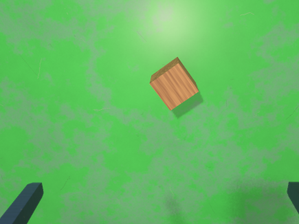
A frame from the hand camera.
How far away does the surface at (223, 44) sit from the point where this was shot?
approximately 9.5 in
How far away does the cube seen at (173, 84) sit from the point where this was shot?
approximately 8.9 in
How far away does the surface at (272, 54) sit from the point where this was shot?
approximately 9.5 in
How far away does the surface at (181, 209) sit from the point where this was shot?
approximately 12.0 in
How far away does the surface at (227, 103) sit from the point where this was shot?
approximately 10.2 in
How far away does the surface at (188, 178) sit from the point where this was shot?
approximately 11.4 in
